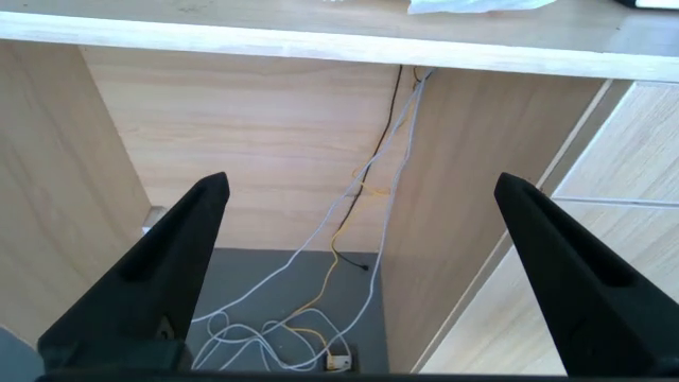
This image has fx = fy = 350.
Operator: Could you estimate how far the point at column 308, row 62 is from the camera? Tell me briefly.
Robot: Depth: 0.738 m.
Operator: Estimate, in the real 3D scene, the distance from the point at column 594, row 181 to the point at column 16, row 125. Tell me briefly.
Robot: 0.854 m or so.
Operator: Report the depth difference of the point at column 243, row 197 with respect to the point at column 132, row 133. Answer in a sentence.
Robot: My estimate is 0.172 m.
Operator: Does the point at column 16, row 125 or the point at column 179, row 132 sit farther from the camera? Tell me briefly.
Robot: The point at column 179, row 132, by depth.
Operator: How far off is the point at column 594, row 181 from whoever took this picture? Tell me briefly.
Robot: 0.375 m, roughly.
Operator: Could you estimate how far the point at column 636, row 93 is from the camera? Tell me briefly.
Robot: Roughly 0.288 m from the viewpoint.
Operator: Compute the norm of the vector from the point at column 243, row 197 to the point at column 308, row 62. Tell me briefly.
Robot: ~0.464 m
